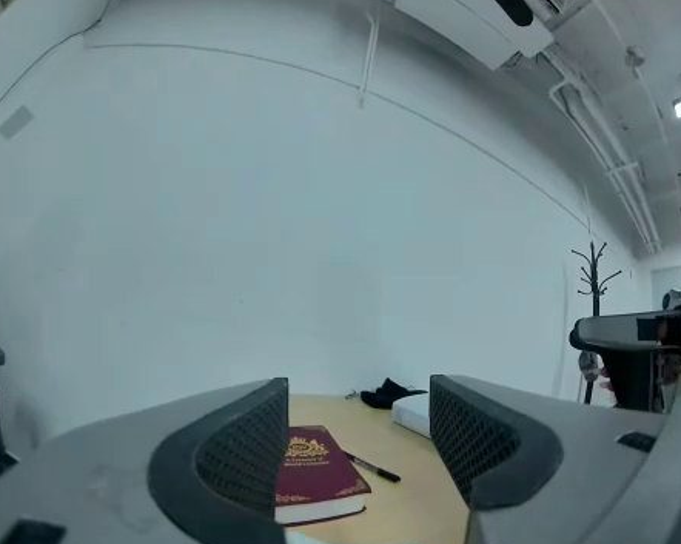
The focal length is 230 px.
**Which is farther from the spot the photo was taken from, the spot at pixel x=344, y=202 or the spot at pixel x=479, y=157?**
For the spot at pixel x=344, y=202 versus the spot at pixel x=479, y=157, the deeper object is the spot at pixel x=479, y=157.

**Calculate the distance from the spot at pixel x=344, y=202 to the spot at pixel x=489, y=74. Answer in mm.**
The vector from the spot at pixel x=344, y=202 to the spot at pixel x=489, y=74 has a length of 1946 millimetres.

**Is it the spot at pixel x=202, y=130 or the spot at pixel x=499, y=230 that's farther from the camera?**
In terms of distance to the camera, between the spot at pixel x=202, y=130 and the spot at pixel x=499, y=230 the larger belongs to the spot at pixel x=499, y=230.

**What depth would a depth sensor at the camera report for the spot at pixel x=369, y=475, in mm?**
The camera is separated from the spot at pixel x=369, y=475 by 356 millimetres.

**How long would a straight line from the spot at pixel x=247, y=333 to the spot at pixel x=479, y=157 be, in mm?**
The spot at pixel x=479, y=157 lies at a distance from the spot at pixel x=247, y=333 of about 1486 millimetres.

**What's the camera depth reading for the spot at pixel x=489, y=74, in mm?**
The picture puts the spot at pixel x=489, y=74 at a depth of 1378 millimetres.

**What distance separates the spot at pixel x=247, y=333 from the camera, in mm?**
The spot at pixel x=247, y=333 sits 720 millimetres from the camera.

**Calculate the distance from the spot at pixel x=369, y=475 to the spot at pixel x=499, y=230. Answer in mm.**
A straight line from the spot at pixel x=369, y=475 to the spot at pixel x=499, y=230 would be 1299 millimetres long.

